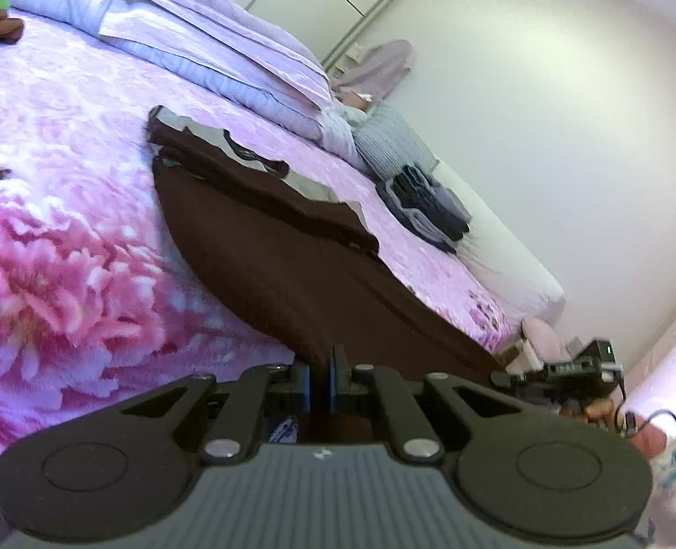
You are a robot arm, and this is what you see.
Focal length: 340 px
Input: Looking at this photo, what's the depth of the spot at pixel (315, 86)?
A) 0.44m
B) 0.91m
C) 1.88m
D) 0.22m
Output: B) 0.91m
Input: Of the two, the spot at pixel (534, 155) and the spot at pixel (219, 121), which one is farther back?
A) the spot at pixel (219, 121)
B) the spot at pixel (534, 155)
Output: B) the spot at pixel (534, 155)
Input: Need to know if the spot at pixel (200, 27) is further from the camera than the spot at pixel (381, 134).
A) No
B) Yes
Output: A) No
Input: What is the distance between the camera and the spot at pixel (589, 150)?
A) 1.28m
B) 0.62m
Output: A) 1.28m
